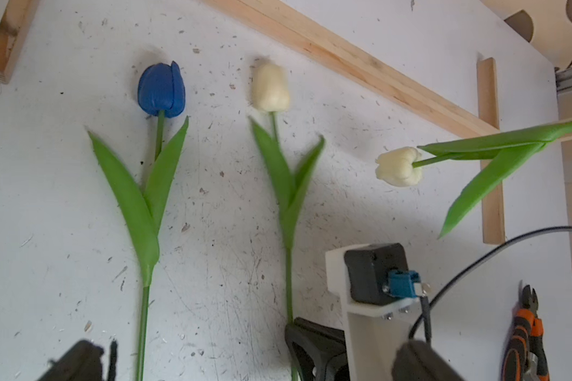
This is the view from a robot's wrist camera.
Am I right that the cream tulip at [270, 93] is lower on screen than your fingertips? Nope.
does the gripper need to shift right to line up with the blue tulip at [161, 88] Nope.
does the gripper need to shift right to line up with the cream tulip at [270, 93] Yep.
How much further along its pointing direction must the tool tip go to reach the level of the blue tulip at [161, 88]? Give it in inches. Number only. 8.3
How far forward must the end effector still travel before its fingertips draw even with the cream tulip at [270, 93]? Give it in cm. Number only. 28.4
